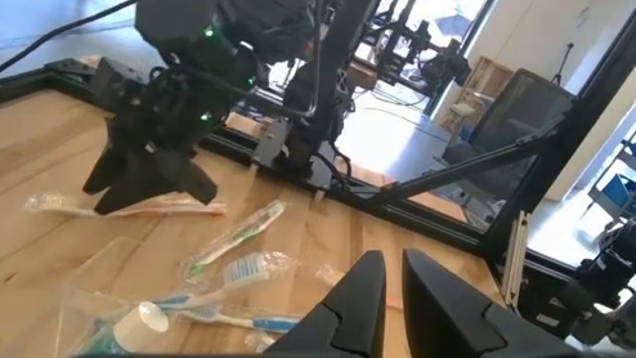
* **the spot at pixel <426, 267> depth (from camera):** 0.091 meters
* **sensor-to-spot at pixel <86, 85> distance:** 0.644 meters
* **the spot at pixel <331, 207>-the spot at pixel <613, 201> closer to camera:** the spot at pixel <331, 207>
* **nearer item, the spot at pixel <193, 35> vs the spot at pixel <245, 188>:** the spot at pixel <193, 35>
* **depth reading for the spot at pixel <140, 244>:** 0.429 meters
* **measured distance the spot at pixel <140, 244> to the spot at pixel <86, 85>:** 0.336 meters
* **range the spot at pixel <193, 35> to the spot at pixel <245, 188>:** 0.284 meters
